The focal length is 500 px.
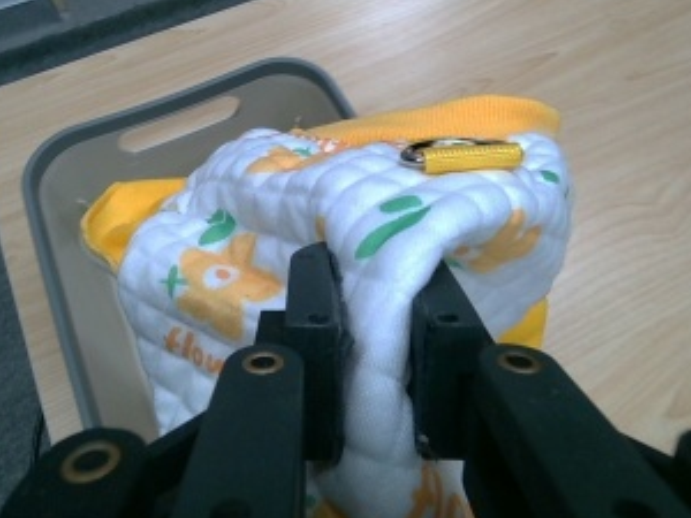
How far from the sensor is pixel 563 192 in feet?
0.42

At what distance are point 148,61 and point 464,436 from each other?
1.461 feet

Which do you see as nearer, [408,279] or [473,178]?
[408,279]

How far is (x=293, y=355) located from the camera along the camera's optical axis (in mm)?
73

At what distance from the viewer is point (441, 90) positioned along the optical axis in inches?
16.90

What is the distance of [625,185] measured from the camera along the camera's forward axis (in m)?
0.40

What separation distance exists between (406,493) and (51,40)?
1.49 metres

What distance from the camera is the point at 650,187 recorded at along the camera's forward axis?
15.67 inches

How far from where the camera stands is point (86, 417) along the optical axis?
0.715 feet

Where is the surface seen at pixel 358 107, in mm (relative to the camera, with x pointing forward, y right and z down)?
(416, 10, -127)

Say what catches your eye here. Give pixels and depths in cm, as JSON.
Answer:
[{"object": "white-and-orange quilted cloth", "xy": [365, 222], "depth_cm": 9.6}]

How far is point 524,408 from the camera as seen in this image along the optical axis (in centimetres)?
6.3

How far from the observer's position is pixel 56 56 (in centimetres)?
119.0

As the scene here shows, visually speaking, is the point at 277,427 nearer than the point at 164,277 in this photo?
Yes

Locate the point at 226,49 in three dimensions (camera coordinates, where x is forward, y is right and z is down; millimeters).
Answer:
(436, -106, -188)

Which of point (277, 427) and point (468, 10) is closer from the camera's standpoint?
point (277, 427)

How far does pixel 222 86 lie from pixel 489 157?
0.788ft

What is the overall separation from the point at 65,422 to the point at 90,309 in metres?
0.08
